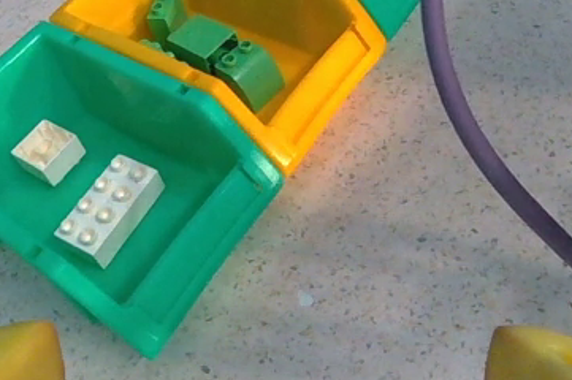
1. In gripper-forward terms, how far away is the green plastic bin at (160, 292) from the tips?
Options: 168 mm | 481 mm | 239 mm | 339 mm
168 mm
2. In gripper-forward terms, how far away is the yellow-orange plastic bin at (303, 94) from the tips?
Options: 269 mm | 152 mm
269 mm
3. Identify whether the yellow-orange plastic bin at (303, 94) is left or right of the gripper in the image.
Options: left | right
right
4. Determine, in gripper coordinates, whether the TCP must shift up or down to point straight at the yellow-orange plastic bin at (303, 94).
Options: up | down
down
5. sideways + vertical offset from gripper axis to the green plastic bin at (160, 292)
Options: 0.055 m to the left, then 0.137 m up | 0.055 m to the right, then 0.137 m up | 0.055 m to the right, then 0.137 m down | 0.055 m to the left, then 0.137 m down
0.055 m to the left, then 0.137 m down
